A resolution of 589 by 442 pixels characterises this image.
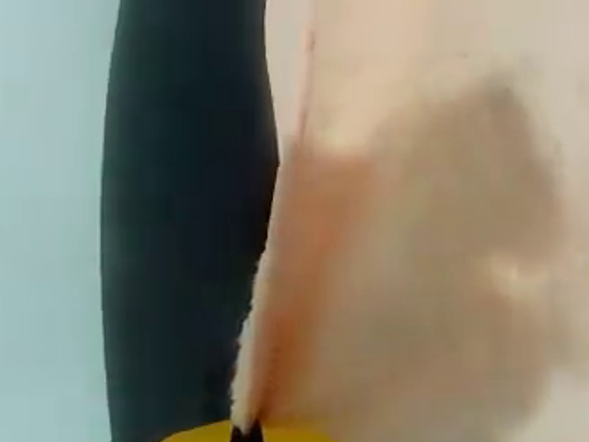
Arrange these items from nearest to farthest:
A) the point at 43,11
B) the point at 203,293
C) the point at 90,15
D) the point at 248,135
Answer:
the point at 248,135 → the point at 203,293 → the point at 43,11 → the point at 90,15

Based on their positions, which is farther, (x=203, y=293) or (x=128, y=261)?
(x=128, y=261)

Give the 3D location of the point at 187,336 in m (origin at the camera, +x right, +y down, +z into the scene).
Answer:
(-0.064, 0.070, 0.215)

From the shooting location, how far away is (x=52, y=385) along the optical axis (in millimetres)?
278

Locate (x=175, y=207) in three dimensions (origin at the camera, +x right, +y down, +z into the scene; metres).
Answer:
(-0.070, -0.009, 0.217)

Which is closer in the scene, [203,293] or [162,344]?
[203,293]

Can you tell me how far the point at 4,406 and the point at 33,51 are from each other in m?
0.316

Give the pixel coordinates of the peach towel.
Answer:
(500, 182)

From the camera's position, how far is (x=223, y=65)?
0.186 m

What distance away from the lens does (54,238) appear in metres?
0.275

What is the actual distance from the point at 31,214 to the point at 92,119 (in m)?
0.098

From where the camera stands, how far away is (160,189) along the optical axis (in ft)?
0.750

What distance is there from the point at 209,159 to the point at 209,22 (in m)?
0.081

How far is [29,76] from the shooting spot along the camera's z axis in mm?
237

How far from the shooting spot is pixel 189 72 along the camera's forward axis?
0.674 ft

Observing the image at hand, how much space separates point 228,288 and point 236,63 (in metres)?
0.114

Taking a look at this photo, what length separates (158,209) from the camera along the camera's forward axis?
23.1cm

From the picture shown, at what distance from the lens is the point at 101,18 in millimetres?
278
